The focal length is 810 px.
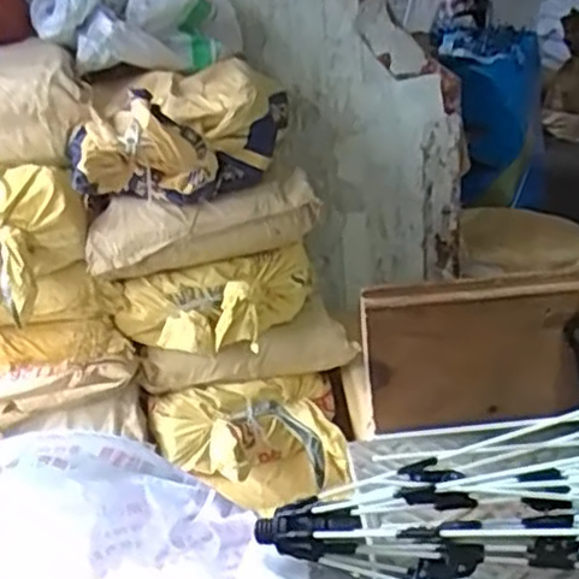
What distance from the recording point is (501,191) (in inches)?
105.90

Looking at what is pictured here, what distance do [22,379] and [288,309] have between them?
1.800ft

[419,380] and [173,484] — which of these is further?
[173,484]

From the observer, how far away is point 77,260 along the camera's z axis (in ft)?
5.06

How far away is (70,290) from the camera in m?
1.54

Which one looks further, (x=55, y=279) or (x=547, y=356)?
(x=55, y=279)

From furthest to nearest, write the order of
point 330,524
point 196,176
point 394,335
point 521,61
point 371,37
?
point 521,61
point 371,37
point 196,176
point 394,335
point 330,524

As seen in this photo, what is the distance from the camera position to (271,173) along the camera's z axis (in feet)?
5.13

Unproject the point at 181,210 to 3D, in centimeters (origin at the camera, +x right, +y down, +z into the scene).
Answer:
(-20.5, -15.0, 152.5)

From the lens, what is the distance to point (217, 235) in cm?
149.4

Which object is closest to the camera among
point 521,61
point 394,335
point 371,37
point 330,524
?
point 330,524

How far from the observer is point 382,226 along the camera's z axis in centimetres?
218.5

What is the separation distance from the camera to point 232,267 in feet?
5.34

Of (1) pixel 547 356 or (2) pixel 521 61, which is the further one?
(2) pixel 521 61

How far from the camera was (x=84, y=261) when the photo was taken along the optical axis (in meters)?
1.54

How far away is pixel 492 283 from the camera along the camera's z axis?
48.9 centimetres

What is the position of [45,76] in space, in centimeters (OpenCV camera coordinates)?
(-44.1, -38.4, 145.3)

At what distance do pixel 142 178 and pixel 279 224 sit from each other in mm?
274

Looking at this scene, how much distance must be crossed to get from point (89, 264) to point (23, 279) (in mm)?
133

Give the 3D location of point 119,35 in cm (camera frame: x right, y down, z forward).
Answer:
(-34.6, -51.8, 164.7)

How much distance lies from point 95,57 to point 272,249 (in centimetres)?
53.1

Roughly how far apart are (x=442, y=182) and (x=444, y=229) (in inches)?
4.98

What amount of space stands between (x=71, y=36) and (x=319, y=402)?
0.92m
